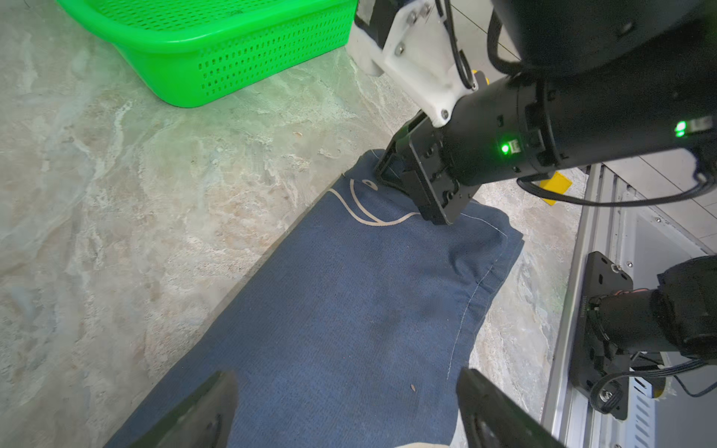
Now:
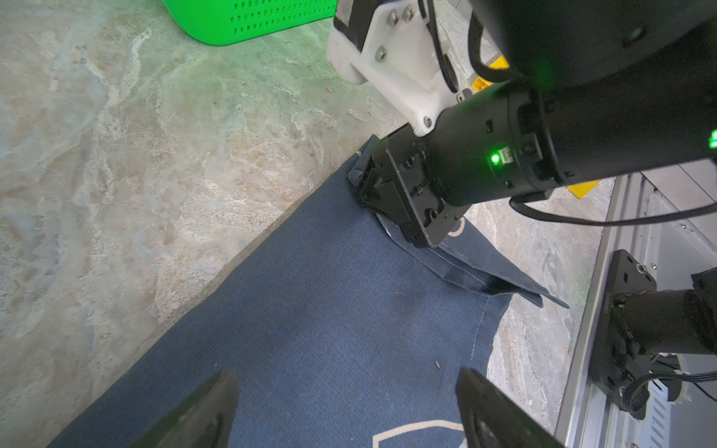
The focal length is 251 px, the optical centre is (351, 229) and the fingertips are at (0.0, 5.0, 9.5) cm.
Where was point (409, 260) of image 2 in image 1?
[384, 287]
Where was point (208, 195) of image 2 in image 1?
[190, 250]
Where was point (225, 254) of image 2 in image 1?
[208, 304]
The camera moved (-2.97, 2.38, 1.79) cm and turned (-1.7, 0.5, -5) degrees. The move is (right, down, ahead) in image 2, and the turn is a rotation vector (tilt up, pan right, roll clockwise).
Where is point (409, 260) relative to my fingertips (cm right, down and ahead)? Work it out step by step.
Match in image 1: (384, 287)
Lens distortion: small
Corrected for the turn = (384, 287) rotated by (1.7, -0.5, 5) degrees = (377, 282)
Shift in x = 377 − 409 = -32 px
Pixels from centre = 377 − 351 = 26 px
Depth = (focal length × move right − pixels from centre × move ahead) / shift = (251 × (-2.97) − 26 × 1.79) / (-32) = (-745.47 − 46.54) / (-32) = -792.01 / (-32) = 24.8 cm
Right of the camera ≈ 5.7 cm
Down from the camera ≈ 2.8 cm
Offset = (right, down, depth) − fingertips = (5.7, 2.8, 24.8) − (0.0, 5.0, 9.5) = (5.7, -2.2, 15.3) cm
Between the fingers? no
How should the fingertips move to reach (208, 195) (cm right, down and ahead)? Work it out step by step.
Match in image 1: (190, 250)
Lens distortion: small, but non-square pixels can throw off triangulation
Depth by eye ≈ 20.5 cm
Right of the camera ≈ -11.6 cm
Down from the camera ≈ -2.6 cm
Offset = (right, down, depth) − fingertips = (-11.6, -2.6, 20.5) − (0.0, 5.0, 9.5) = (-11.6, -7.6, 11.0) cm
Between the fingers? no
